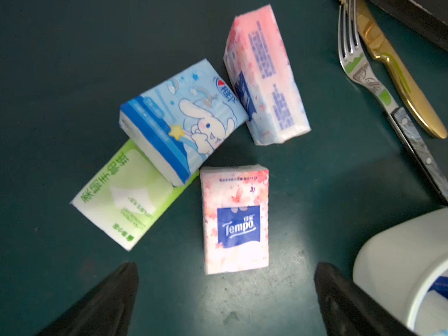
Q: Suppose the camera were aimed squarely at the green pack at column 124, row 195. Which way, left or right, should it pan to center the pink Tempo pack at column 234, row 219?
A: right
Q: From the wrist camera's view, which side of the green pack at column 124, row 195 faces toward the gripper: left or right?
A: right
